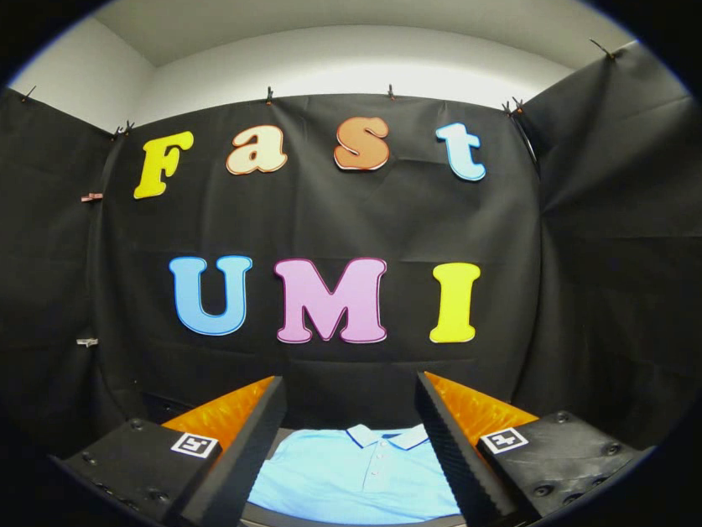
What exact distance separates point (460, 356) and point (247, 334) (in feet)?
2.382

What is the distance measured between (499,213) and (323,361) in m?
0.856

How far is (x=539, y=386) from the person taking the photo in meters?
0.688

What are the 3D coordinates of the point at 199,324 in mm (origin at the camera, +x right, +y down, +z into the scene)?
(-547, 256, 842)

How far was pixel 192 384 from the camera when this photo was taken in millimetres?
824

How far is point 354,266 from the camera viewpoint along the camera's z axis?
0.850 metres

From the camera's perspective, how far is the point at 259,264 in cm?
85.7

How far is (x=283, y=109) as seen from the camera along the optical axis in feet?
2.979

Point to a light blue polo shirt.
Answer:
(352, 473)

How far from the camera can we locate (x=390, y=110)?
920 millimetres

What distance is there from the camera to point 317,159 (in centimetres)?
88.8

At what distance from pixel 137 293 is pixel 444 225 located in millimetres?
1238

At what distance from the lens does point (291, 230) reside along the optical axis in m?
0.861

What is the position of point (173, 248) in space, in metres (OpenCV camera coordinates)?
(-0.675, -0.058, 0.862)

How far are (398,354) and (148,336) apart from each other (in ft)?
3.256
